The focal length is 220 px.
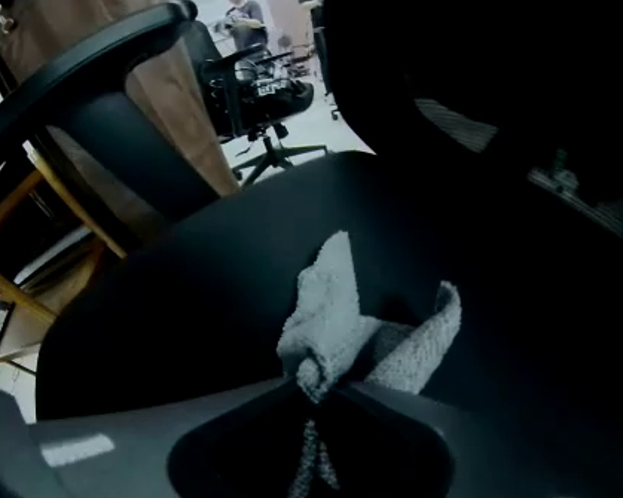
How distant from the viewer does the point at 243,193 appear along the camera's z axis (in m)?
0.217

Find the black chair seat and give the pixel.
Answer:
(168,286)

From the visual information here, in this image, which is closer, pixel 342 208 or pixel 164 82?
pixel 342 208

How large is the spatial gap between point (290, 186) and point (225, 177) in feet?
1.813

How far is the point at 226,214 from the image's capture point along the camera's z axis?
20.4 cm

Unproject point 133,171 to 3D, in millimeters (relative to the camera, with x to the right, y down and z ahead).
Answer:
(-167, -74, 177)

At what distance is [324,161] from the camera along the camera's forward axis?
0.239 m

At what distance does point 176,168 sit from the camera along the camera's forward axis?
0.200m

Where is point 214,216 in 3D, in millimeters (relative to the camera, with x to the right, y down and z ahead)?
(-91, -32, 205)

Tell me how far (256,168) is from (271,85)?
0.487 meters

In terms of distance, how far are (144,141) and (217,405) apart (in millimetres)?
218

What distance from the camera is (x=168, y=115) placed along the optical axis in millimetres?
409

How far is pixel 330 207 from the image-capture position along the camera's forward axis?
0.666ft

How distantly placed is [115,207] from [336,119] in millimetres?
1999

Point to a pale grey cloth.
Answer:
(342, 317)

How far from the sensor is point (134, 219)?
0.500m

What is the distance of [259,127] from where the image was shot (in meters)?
0.976

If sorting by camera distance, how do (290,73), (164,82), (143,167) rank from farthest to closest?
(290,73), (164,82), (143,167)
